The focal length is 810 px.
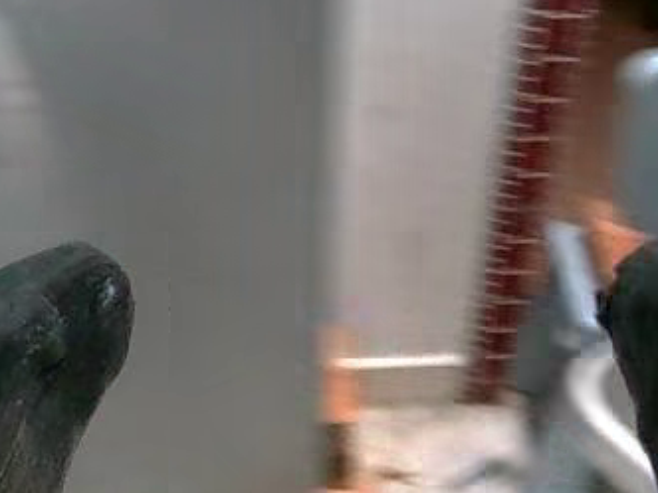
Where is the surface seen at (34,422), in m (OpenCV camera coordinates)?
(-0.029, 0.017, 0.075)

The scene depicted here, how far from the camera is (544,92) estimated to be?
1.027m

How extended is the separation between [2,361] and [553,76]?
1.025m

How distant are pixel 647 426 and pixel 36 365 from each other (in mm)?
69

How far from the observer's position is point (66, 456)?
85 mm

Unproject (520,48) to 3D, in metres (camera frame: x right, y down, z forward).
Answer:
(0.239, -0.249, 1.000)

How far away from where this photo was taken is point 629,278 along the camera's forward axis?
10.1cm

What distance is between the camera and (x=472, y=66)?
102.3cm

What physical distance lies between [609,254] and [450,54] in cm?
32.6

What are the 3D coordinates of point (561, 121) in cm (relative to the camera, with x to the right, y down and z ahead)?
(30.6, -16.4, 105.2)

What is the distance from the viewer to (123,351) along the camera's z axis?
0.102m

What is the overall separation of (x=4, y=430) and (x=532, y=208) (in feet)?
3.589

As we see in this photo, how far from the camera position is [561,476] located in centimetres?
107.3

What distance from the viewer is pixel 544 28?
0.987 meters

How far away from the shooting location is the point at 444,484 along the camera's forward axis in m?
1.150

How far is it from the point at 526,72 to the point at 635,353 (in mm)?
967

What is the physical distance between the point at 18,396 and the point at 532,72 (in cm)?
101.1

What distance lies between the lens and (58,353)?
3.15 inches
